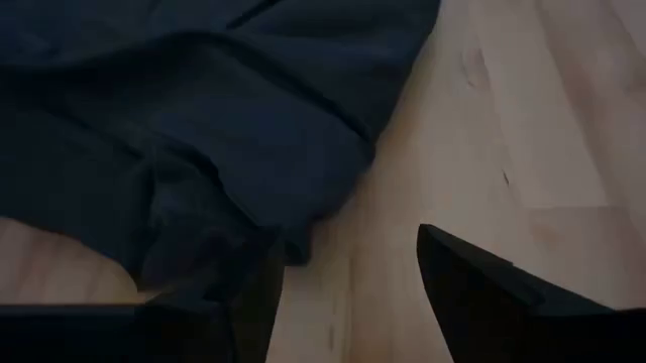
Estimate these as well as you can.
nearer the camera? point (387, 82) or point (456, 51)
point (387, 82)
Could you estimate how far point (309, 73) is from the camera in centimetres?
approx. 18.2 cm
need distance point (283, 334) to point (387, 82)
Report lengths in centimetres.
approx. 15.2 cm
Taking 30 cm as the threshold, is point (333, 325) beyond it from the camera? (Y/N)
N
